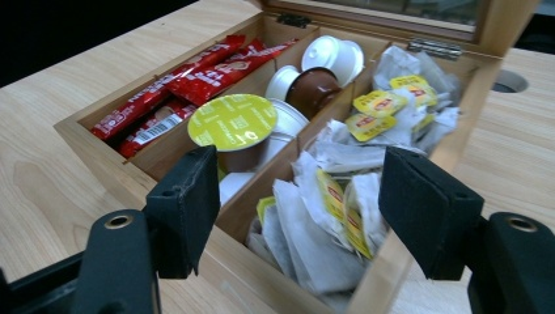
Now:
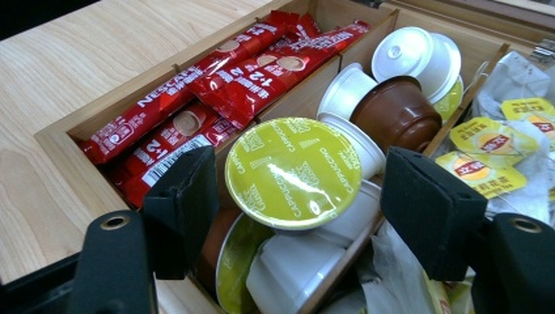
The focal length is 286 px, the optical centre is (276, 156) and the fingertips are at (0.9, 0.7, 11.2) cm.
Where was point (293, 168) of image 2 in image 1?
[232, 119]
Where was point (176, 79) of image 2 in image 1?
[155, 83]
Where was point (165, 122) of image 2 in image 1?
[149, 113]
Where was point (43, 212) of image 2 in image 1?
[53, 201]
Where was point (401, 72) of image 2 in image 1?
[318, 65]
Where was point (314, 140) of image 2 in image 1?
[248, 104]
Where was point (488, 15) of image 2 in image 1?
[377, 25]
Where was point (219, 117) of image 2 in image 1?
[187, 104]
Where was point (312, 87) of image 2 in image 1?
[255, 79]
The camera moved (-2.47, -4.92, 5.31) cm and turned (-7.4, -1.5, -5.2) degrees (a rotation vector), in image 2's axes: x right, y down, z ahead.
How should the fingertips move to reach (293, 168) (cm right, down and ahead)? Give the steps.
In image 1: (232, 119)
Lens distortion: small
Corrected for the turn = (232, 119) rotated by (7.4, 1.5, 5.2) degrees = (244, 77)
Disparity in y = 77 − 168 = -91 px
Pixels from centre = 77 − 156 = -79 px
Depth = (focal length × move down − pixels from centre × move ahead) ÷ disparity = (286 × (-4.92) − (-79) × 5.31) ÷ (-91) = (-1407.12 − (-419.49)) ÷ (-91) = -987.63 ÷ (-91) = 10.9 cm
Right of the camera = (x − centre x) × depth ÷ focal length = (293 − 276) × 10.9 ÷ 286 = 0.6 cm
Down from the camera = (y − centre y) × depth ÷ focal length = (168 − 156) × 10.9 ÷ 286 = 0.5 cm
From the fingertips = (right, down, depth) − fingertips = (0.6, 0.5, 10.9) − (0.9, 0.7, 11.2) = (-0.3, -0.2, -0.3) cm
Would the fingertips close on that exact spot? yes
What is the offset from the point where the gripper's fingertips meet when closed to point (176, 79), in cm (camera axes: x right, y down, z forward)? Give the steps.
In image 1: (155, 83)
Lens distortion: small
Corrected for the turn = (155, 83) rotated by (7.4, 1.5, 5.2) degrees = (168, 32)
Disparity in y = 32 − 79 = -47 px
Pixels from centre = 32 − 156 = -124 px
Depth = (focal length × move down − pixels from centre × move ahead) ÷ disparity = (286 × (-4.92) − (-124) × 5.31) ÷ (-47) = (-1407.12 − (-658.44)) ÷ (-47) = -748.68 ÷ (-47) = 15.9 cm
Right of the camera = (x − centre x) × depth ÷ focal length = (176 − 276) × 15.9 ÷ 286 = -5.6 cm
Down from the camera = (y − centre y) × depth ÷ focal length = (79 − 156) × 15.9 ÷ 286 = -4.3 cm
From the fingertips = (right, down, depth) − fingertips = (-5.6, -4.3, 15.9) − (0.9, 0.7, 11.2) = (-6.5, -5.0, 4.7) cm
Would the fingertips close on that exact spot? no
